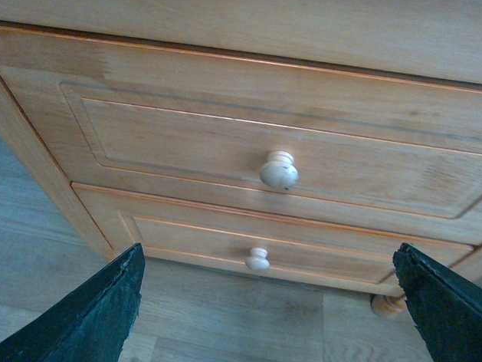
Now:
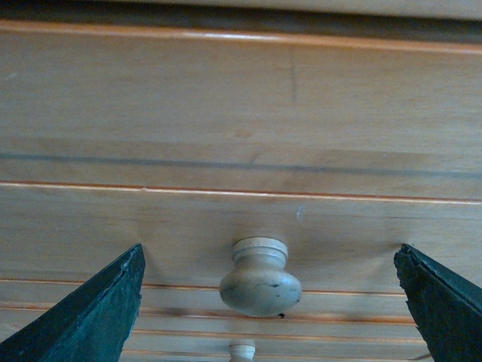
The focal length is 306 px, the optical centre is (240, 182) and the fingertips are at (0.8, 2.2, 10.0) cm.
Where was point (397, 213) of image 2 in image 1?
[343, 142]
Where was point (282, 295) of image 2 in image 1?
[288, 173]
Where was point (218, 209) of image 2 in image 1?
[264, 132]
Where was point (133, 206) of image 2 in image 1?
[228, 127]
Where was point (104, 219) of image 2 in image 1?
[210, 133]
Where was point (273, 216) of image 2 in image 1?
[288, 138]
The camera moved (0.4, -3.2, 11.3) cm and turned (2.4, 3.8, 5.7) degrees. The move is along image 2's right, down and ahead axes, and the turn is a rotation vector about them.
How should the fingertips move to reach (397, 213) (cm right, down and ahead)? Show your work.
In image 1: (343, 142)
Lens distortion: small
With the camera's turn undone = (343, 142) rotated by (-2.4, -3.8, -5.7) degrees = (317, 147)
Shift in x = 317 - 397 = -80 px
Pixels from centre = 317 - 240 = 77 px
Depth = (focal length * move right - pixels from centre * move ahead) / shift = (306 * 0.4 - 77 * 11.3) / (-80) = (122.4 - 870.1) / (-80) = -747.7 / (-80) = 9.3 cm
Right of the camera = (x - centre x) * depth / focal length = (397 - 240) * 9.3 / 306 = 4.8 cm
Down from the camera = (y - centre y) * depth / focal length = (213 - 182) * 9.3 / 306 = 0.9 cm
Offset = (right, down, depth) - fingertips = (4.8, 0.9, 9.3) - (0.8, 2.2, 10.0) = (4.0, -1.3, -0.7) cm
Between the fingers? maybe
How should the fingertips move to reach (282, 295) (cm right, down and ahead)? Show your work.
In image 1: (288, 173)
Lens distortion: small
With the camera's turn undone = (288, 173) rotated by (-2.4, -3.8, -5.7) degrees = (267, 182)
Shift in y = 182 - 295 = -113 px
Pixels from centre = 182 - 182 = 0 px
Depth = (focal length * move down - pixels from centre * move ahead) / shift = (306 * (-3.2) - 0 * 11.3) / (-113) = (-979.2 - 0) / (-113) = -979.2 / (-113) = 8.7 cm
Right of the camera = (x - centre x) * depth / focal length = (282 - 240) * 8.7 / 306 = 1.2 cm
Down from the camera = (y - centre y) * depth / focal length = (295 - 182) * 8.7 / 306 = 3.2 cm
Offset = (right, down, depth) - fingertips = (1.2, 3.2, 8.7) - (0.8, 2.2, 10.0) = (0.4, 1.0, -1.3) cm
Between the fingers? yes
